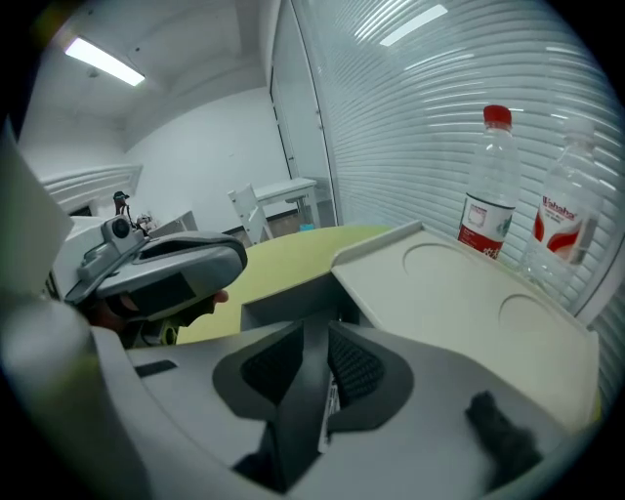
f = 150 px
camera depth of pixel (x=269, y=310): 15 centimetres
camera-to-pixel (x=248, y=227) distance: 59 centimetres
pixel (x=276, y=150) camera depth: 243 centimetres
pixel (x=333, y=197) depth value: 98 centimetres
deeper of pixel (x=401, y=171) and pixel (x=411, y=296): pixel (x=401, y=171)
pixel (x=373, y=248) z-depth: 16 centimetres
measured distance pixel (x=373, y=248) to pixel (x=401, y=171): 42 centimetres
